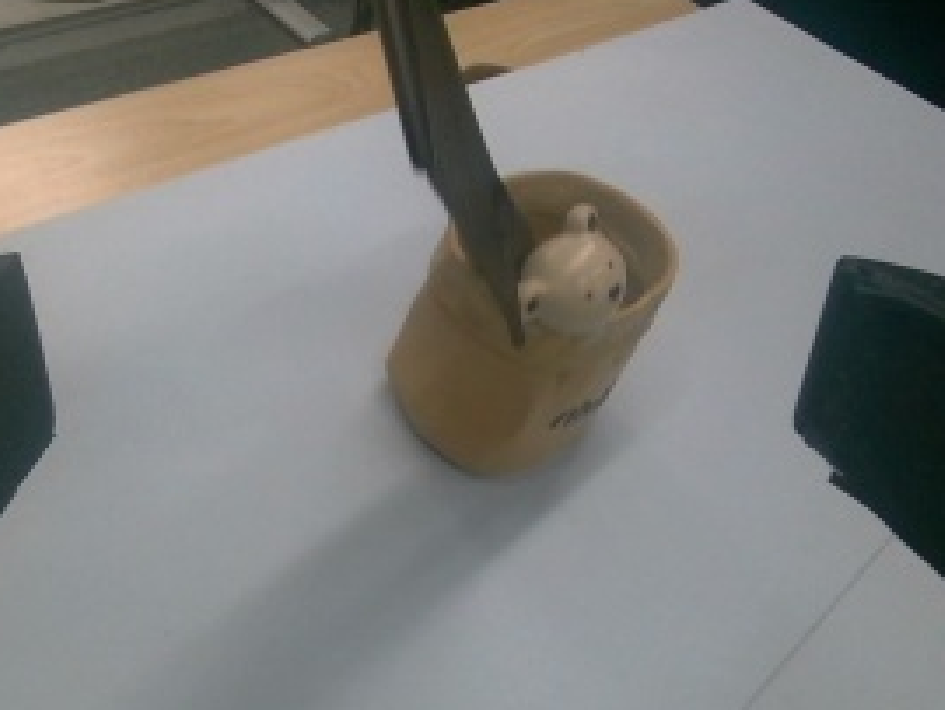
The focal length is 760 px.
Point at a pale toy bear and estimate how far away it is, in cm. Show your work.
Position in the image: (572, 285)
Endpoints: (537, 325), (608, 242)
Size in the image = √((608 - 537)² + (325 - 242)²) = 109 px
Physical size ≈ 2.8 cm
Distance from the camera = focal length · physical size / size in the image = 760 · 2.8 / 109 = 19.5 cm
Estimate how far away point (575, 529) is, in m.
0.26
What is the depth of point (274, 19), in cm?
169.9
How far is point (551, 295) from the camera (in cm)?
19.6
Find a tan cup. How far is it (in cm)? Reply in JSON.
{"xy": [502, 400], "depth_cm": 23.8}
